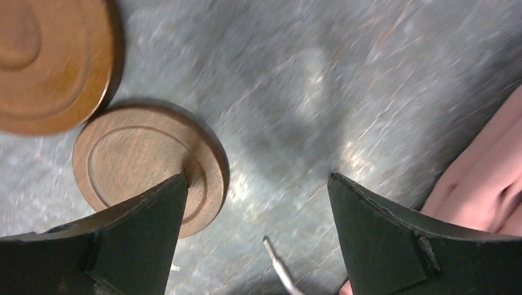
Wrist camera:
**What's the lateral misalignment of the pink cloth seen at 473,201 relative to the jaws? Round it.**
10 cm to the right.

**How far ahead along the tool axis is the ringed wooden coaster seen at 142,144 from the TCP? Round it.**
1 cm.

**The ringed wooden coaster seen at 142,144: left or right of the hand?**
Left, that's it.

